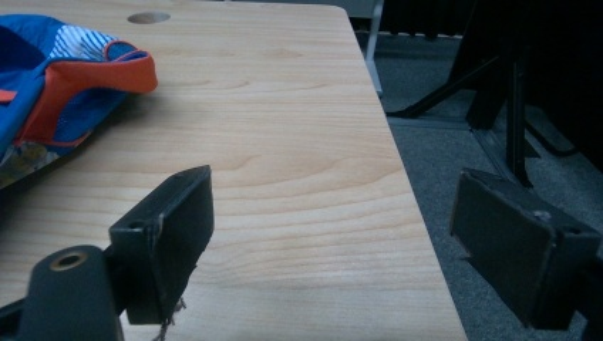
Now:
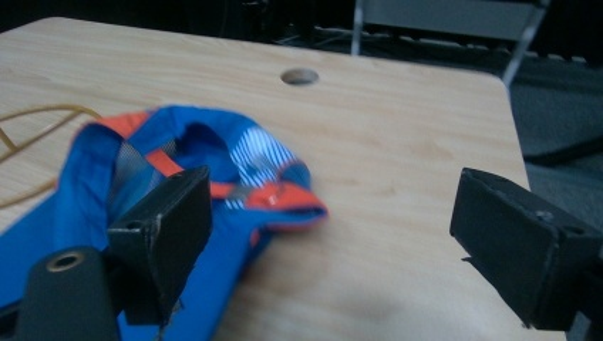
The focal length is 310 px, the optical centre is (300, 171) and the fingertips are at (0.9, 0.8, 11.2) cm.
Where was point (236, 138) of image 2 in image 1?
[51, 40]
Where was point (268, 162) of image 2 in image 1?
[89, 49]
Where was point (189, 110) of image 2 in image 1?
out of view
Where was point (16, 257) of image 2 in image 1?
out of view
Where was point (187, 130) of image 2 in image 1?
out of view
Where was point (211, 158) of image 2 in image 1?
[27, 73]
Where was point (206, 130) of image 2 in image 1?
[12, 37]
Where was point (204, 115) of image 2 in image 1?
[3, 21]
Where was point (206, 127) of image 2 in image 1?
[9, 32]
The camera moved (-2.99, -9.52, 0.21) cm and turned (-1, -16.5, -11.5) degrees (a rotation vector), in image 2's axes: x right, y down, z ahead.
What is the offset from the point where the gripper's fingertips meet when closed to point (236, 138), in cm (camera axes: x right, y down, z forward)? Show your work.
Match in image 1: (51, 40)
Lens distortion: small
Without the rotation = (51, 40) rotated by (1, 16.5, 11.5) degrees = (197, 21)
Disparity in y = 21 − 138 = -117 px
Pixels from centre = 21 − 171 = -150 px
Depth = (focal length × move down − pixels from centre × move ahead) / disparity = (310 × (-9.52) − (-150) × 0.21) / (-117) = (-2951.2 − (-31.5)) / (-117) = -2919.7 / (-117) = 25.0 cm
Right of the camera = (x − centre x) × depth / focal length = (236 − 300) × 25.0 / 310 = -5.2 cm
Down from the camera = (y − centre y) × depth / focal length = (138 − 171) × 25.0 / 310 = -2.7 cm
From the fingertips = (right, down, depth) − fingertips = (-5.2, -2.7, 25.0) − (0.9, 0.8, 11.2) = (-6.1, -3.5, 13.8) cm
Is that point where the fingertips would close? no
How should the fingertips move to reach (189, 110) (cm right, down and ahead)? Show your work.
Match in image 1: out of view, so can't triangulate
Depth ≈ 26.6 cm
Right of the camera = (x − centre x) × depth / focal length = (189 − 300) × 26.6 / 310 = -9.5 cm
Down from the camera = (y − centre y) × depth / focal length = (110 − 171) × 26.6 / 310 = -5.2 cm
From the fingertips = (right, down, depth) − fingertips = (-9.5, -5.2, 26.6) − (0.9, 0.8, 11.2) = (-10.4, -6.0, 15.4) cm
Is that point where the fingertips would close? no
